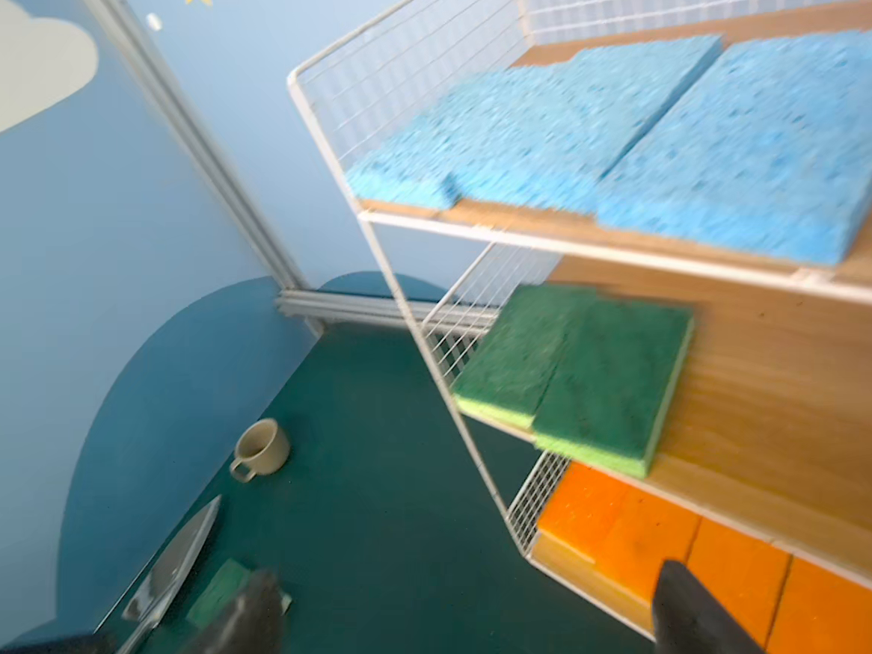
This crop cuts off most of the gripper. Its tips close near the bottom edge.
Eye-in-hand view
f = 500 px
wrist-cam vertical offset from the gripper's centerline to the blue sponge at (759, 170) (m): up 0.06
the rectangular dark-green-on-pale-green sponge at (499, 386) approach depth from fingertips (m): 0.24
fingers to the blue sponge at (759, 170) forward along the gripper's axis (m): 0.10
distance, fingertips to the green sponge at (599, 420) (m): 0.24
